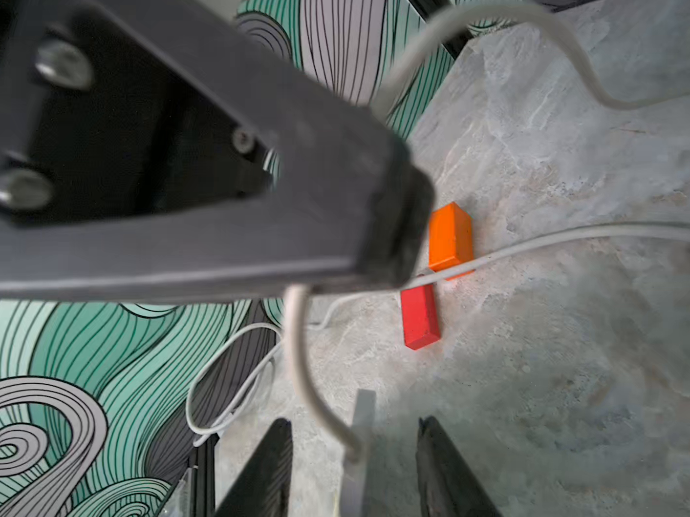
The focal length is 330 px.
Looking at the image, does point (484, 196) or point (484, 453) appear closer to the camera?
point (484, 453)

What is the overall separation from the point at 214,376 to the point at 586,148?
57.1 centimetres

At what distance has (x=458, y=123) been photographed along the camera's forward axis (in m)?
0.389

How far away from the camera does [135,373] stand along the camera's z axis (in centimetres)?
51.7

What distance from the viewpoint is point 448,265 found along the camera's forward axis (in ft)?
0.947

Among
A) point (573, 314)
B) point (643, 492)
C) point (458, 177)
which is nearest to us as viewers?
point (643, 492)

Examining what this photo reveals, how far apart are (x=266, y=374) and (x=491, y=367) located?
0.352 metres

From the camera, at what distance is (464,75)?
43.0cm

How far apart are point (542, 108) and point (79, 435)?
2.420 ft

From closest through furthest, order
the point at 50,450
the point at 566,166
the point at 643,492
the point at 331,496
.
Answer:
the point at 643,492
the point at 566,166
the point at 331,496
the point at 50,450

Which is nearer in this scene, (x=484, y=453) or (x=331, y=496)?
(x=484, y=453)

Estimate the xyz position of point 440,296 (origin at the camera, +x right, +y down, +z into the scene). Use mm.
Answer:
(85, 30, 292)

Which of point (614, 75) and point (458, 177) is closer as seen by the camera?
point (614, 75)

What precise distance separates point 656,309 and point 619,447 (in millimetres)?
70

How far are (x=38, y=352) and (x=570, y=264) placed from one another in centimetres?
63.2

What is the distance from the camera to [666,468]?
0.151 metres

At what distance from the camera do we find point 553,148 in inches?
10.43

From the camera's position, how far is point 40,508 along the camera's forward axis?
21.22 inches

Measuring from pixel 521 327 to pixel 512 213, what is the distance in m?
0.091

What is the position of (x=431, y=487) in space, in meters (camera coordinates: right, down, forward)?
(0.019, 0.047, 0.073)

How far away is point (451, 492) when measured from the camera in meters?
0.067

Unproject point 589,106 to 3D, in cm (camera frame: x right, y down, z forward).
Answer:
(19.4, -11.3, 25.6)

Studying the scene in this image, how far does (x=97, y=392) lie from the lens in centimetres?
50.8
